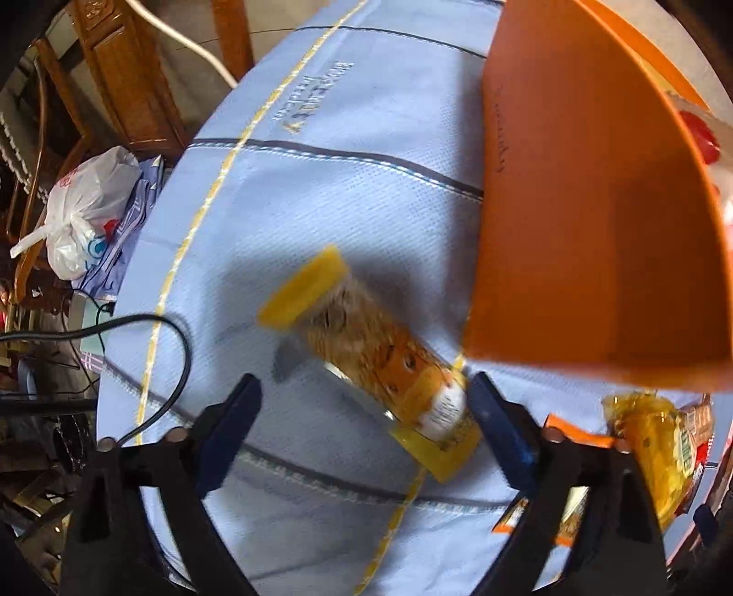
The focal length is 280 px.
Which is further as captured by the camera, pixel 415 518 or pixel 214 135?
pixel 214 135

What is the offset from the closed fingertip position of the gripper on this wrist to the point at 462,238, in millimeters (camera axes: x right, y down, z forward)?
(49, -66, 1)

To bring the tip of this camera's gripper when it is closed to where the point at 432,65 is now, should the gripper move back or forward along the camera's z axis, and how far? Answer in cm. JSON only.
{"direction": "forward", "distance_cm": 2.4}

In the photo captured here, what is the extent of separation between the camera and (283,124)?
146 mm

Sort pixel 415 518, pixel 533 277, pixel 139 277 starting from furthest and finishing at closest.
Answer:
pixel 139 277
pixel 415 518
pixel 533 277

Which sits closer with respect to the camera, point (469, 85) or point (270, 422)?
point (270, 422)

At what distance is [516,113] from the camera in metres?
0.090

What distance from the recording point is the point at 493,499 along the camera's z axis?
0.109m

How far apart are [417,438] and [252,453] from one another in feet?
0.264

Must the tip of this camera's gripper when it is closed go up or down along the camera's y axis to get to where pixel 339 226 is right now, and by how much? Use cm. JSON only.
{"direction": "up", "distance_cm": 7.2}

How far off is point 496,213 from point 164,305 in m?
0.177

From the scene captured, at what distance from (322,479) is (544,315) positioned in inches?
4.63

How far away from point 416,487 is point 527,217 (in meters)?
0.126

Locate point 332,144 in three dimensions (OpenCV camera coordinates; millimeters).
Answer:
(-18, -90, 142)

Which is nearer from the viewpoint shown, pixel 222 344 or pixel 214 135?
pixel 222 344

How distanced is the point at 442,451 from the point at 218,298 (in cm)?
13.0

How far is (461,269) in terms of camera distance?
0.129m

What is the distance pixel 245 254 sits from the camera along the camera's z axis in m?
0.133

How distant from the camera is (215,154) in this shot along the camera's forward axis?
14.5cm

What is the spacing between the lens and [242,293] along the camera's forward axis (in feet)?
0.425

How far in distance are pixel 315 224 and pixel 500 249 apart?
0.086 m

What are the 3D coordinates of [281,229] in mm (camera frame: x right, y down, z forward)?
(-41, -37, 134)

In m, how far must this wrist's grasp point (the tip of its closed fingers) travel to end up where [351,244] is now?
0.062

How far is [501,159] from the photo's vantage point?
10.7cm

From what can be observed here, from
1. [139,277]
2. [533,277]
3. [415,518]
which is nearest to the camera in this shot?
[533,277]

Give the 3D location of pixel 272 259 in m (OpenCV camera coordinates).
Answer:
(-0.044, -0.021, 0.132)

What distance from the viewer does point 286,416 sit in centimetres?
12.0
